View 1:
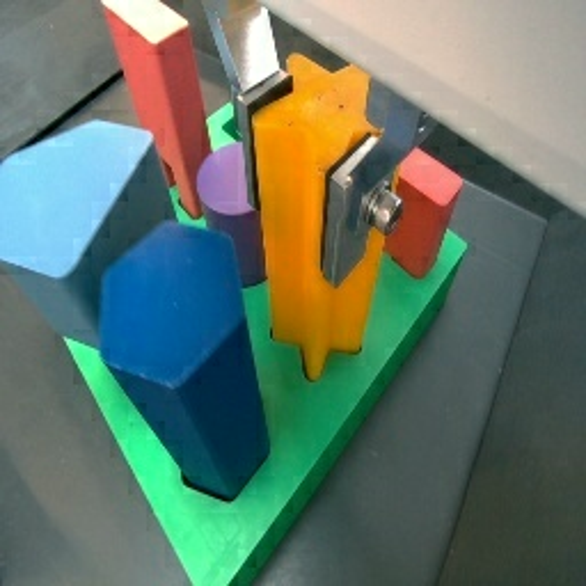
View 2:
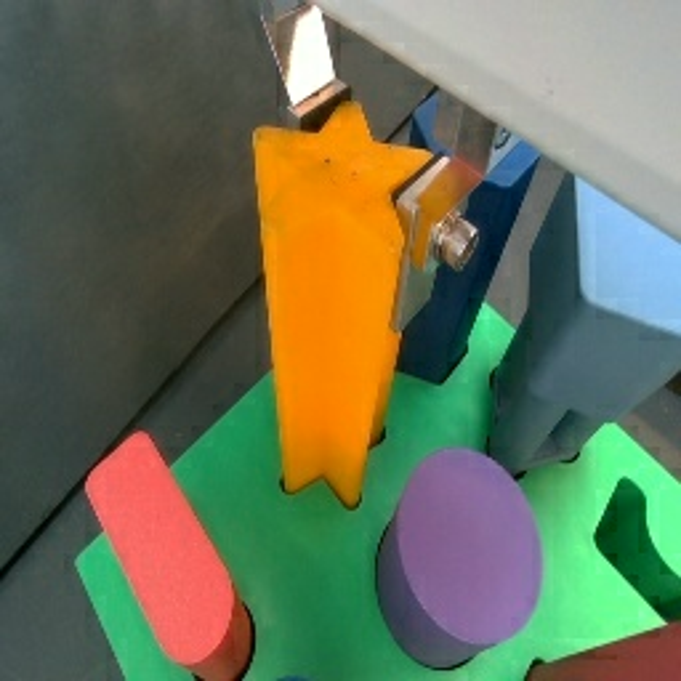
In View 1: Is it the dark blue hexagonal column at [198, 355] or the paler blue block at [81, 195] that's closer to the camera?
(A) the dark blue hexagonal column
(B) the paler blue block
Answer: (A)
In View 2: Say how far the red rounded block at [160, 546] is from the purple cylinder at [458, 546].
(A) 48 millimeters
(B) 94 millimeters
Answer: (B)
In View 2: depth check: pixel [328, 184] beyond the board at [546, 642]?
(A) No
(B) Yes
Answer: (A)
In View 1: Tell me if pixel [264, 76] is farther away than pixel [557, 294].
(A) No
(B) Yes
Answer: (A)
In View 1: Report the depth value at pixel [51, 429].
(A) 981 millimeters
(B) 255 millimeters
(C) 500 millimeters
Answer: (B)
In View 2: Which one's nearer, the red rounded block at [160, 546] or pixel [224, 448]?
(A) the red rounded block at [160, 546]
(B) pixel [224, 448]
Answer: (A)
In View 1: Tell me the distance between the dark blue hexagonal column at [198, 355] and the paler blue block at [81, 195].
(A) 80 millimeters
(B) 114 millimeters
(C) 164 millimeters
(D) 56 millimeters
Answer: (A)
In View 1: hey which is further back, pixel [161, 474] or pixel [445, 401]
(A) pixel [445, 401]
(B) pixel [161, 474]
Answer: (A)
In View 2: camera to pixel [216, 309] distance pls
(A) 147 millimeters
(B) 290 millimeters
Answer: (B)
